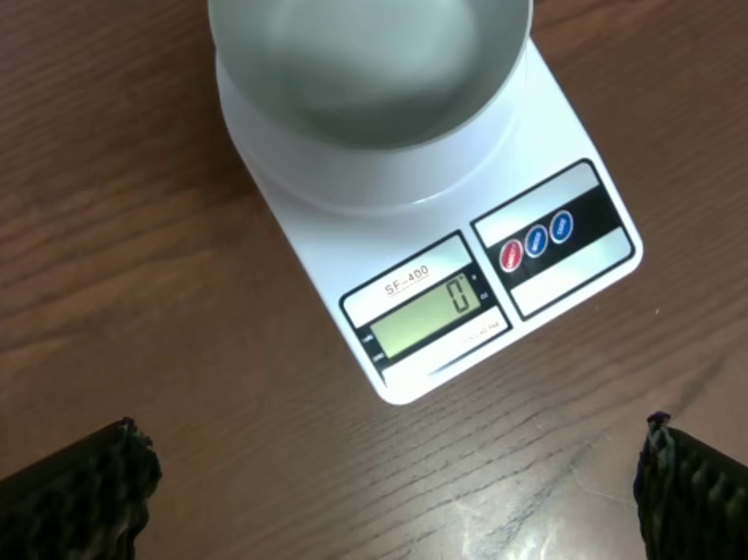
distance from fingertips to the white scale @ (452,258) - 6.4 in
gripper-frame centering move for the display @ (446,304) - Right by 0.9 in and down by 2.0 in
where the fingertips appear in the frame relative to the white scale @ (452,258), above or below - Below
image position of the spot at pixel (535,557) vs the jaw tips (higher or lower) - Lower
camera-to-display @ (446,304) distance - 9.9 in
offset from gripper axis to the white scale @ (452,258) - Right by 1.1 in and down by 1.2 in
